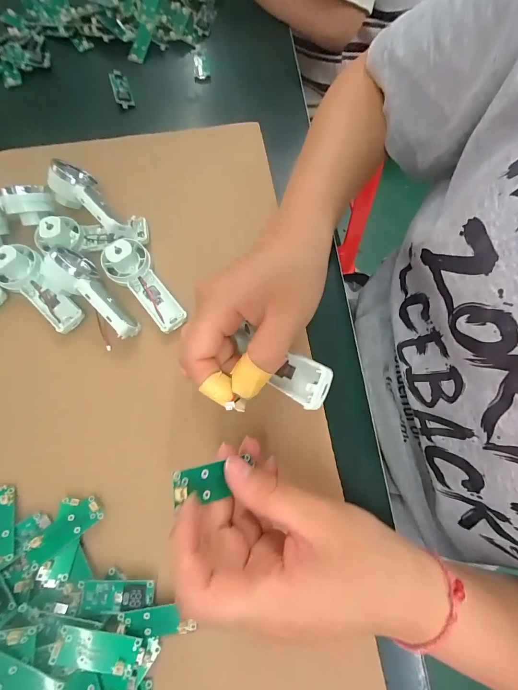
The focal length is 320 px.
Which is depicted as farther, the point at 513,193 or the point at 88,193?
the point at 88,193

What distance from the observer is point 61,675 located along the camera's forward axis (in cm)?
18.4

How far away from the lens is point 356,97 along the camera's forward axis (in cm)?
26.4

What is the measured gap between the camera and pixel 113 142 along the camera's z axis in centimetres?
32.9

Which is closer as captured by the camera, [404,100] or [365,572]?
[365,572]

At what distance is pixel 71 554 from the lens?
0.21 metres

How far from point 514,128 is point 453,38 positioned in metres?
0.07

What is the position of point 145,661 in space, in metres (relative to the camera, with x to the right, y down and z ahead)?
(-0.070, 0.195, 0.194)

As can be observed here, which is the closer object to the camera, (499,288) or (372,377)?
(499,288)

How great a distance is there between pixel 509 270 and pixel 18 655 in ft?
1.11

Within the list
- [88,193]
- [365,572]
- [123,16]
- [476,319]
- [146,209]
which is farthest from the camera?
[123,16]

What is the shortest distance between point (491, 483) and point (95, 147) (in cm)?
44.3

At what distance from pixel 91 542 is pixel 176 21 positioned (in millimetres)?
543

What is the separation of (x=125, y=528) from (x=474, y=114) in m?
0.37

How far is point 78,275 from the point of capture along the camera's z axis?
25.0 centimetres

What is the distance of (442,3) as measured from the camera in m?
0.20

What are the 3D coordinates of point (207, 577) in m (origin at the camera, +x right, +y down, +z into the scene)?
(-0.020, 0.093, 0.126)

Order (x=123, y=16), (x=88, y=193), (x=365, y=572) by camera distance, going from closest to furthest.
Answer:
(x=365, y=572), (x=88, y=193), (x=123, y=16)

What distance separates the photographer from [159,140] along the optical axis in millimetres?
329

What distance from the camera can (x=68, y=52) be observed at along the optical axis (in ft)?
1.22

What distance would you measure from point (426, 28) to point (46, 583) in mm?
441

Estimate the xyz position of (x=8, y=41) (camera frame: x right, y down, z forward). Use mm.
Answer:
(-282, -342, 355)

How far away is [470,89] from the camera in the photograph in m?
0.20
